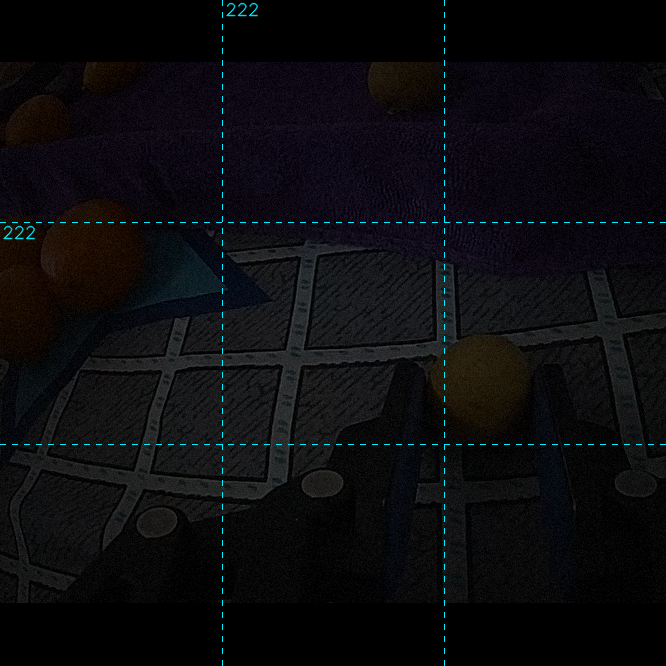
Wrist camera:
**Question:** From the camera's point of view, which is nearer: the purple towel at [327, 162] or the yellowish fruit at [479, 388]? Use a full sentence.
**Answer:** In this photo, of the purple towel at [327, 162] and the yellowish fruit at [479, 388], the one closer to the camera is the yellowish fruit.

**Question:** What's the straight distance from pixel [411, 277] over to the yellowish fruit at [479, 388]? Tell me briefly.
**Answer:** Straight-line distance, pixel [411, 277] to the yellowish fruit at [479, 388]: 5.7 centimetres.

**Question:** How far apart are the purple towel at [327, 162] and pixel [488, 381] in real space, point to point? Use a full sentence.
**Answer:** The real-world distance between the purple towel at [327, 162] and pixel [488, 381] is approximately 8.0 centimetres.

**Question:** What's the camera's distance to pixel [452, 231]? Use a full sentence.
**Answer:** From the viewpoint of this photo, pixel [452, 231] is 14.6 centimetres away.

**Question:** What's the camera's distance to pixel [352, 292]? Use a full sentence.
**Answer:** Measured from the camera, pixel [352, 292] is 15.9 centimetres away.

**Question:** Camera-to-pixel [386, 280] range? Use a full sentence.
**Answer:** Looking through the camera, pixel [386, 280] is about 15.7 centimetres away.

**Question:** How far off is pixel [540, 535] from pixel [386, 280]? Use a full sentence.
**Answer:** The distance from pixel [386, 280] to pixel [540, 535] is 8.3 centimetres.

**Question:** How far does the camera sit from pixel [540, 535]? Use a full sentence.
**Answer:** In this image, the depth of pixel [540, 535] is roughly 10.7 centimetres.

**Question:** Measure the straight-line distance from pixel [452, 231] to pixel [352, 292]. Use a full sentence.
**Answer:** Pixel [452, 231] and pixel [352, 292] sit about 3.4 centimetres from each other.

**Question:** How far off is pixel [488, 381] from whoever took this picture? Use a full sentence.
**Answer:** Pixel [488, 381] sits 10.6 centimetres from the camera.

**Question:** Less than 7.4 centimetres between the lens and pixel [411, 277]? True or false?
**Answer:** False

